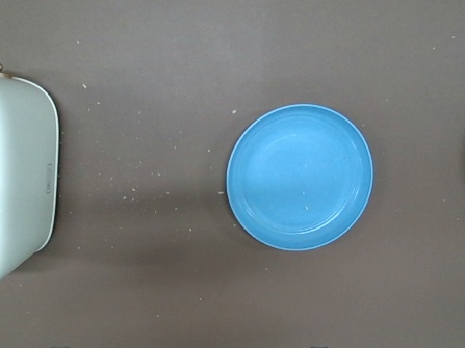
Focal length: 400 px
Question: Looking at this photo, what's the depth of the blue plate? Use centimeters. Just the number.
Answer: 56.0

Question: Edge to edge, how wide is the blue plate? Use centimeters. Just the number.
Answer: 20.1

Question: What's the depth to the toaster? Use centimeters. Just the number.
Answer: 39.6

